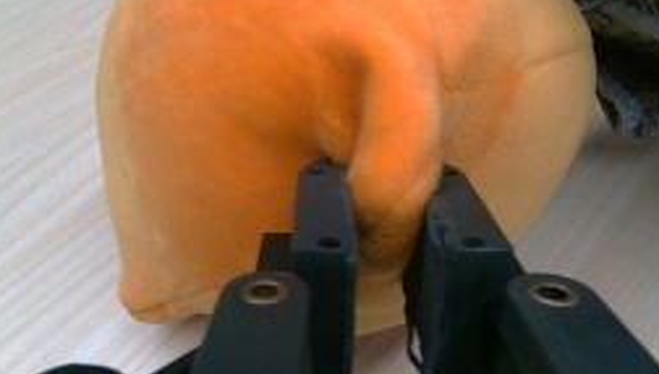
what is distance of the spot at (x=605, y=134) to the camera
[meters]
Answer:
0.214 meters
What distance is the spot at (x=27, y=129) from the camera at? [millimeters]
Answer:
237 millimeters
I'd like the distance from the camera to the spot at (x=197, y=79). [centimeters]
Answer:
9.8 centimeters
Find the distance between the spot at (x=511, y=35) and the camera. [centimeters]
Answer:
11.5 centimeters
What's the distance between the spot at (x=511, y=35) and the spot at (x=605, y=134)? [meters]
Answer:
0.120 meters
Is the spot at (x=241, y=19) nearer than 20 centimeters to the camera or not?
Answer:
yes
